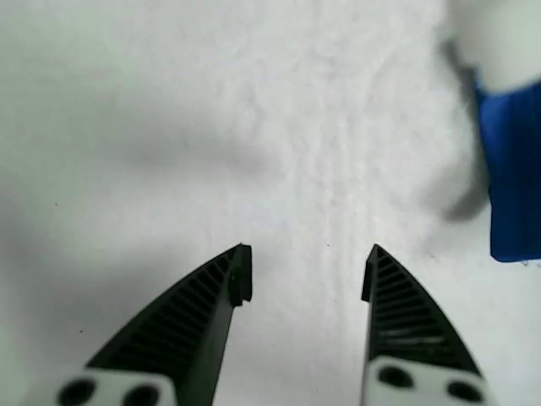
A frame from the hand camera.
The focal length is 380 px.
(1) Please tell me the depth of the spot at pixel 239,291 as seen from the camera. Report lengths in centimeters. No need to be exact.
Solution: 12 cm.
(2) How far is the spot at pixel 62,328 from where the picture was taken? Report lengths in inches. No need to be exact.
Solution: 8 in.
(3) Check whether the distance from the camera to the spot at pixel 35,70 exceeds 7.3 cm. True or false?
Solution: True.
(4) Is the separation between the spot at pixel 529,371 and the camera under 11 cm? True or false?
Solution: False.
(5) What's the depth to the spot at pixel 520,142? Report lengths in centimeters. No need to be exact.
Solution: 15 cm.
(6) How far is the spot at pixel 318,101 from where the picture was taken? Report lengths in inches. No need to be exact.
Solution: 6 in.
